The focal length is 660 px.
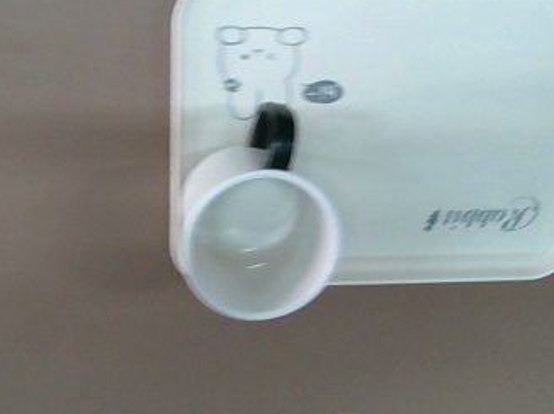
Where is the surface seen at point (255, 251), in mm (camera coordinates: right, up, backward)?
(-17, -32, -482)

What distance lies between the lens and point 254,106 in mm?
451

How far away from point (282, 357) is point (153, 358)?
0.101 meters

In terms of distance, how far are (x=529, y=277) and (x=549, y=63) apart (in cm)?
16.2

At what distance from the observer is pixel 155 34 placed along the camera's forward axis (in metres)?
0.422

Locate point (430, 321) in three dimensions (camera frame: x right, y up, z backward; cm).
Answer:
(11.7, -8.9, -53.9)

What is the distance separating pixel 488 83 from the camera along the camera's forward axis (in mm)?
483

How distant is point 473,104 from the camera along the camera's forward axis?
0.485 m

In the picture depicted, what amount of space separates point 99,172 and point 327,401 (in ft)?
0.858

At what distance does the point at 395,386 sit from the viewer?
1.813 ft

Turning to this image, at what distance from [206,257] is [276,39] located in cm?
15.4

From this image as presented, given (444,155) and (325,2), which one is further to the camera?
(444,155)

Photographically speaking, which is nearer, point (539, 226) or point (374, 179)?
point (374, 179)

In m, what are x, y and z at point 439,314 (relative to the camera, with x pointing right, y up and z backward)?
(0.123, -0.083, -0.538)

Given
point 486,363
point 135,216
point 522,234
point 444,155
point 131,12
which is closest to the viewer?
point 131,12

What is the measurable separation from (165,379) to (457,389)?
0.239 m

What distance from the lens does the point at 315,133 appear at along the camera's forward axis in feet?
1.532

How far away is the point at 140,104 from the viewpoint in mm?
435

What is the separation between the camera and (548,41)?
481 mm

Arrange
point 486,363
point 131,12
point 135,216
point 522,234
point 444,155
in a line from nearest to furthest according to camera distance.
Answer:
point 131,12 < point 135,216 < point 444,155 < point 522,234 < point 486,363

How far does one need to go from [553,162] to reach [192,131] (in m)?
0.267

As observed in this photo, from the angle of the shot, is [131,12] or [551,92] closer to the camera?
[131,12]

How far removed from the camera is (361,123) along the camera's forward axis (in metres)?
0.472
